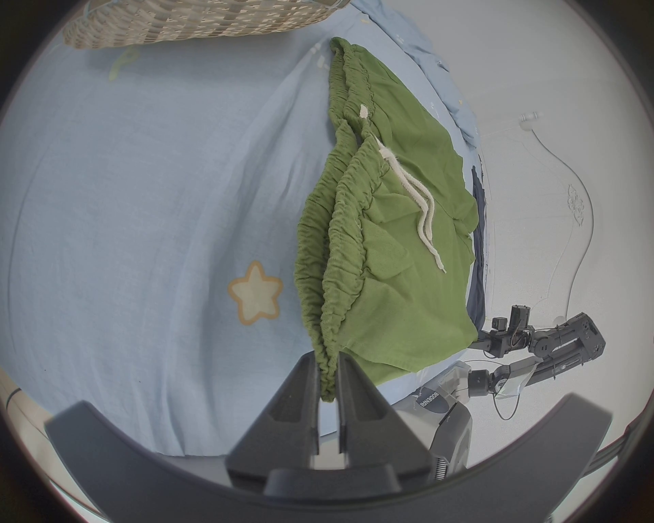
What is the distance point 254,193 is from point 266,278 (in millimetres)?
54

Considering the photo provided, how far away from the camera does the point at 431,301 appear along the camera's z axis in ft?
0.696

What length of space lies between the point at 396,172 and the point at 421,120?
121mm

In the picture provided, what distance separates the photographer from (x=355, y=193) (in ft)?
0.340

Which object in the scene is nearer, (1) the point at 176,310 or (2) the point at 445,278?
(1) the point at 176,310

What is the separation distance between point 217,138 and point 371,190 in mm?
107

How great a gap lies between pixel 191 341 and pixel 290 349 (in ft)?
0.218

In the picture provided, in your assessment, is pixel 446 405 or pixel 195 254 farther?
pixel 446 405

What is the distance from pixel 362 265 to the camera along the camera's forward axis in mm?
103

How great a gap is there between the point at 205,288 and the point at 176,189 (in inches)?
2.29

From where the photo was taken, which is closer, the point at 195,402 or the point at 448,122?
the point at 195,402

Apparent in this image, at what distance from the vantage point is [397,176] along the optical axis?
132 millimetres

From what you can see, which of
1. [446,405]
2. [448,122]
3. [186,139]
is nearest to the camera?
[186,139]

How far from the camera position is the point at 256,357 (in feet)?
0.338

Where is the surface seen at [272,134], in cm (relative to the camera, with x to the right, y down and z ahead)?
(-3.9, -9.0, 10.5)

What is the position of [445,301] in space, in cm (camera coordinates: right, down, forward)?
(19.5, 6.5, 25.4)

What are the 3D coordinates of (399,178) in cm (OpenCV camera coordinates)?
(6.1, -7.1, 13.4)

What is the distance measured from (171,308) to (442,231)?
0.326m

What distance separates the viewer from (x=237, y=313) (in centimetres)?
9.7

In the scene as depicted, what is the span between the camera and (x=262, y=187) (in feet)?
0.344

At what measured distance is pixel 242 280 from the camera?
100 mm

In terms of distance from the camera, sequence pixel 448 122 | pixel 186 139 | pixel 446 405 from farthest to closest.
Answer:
1. pixel 448 122
2. pixel 446 405
3. pixel 186 139

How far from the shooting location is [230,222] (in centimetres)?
9.4
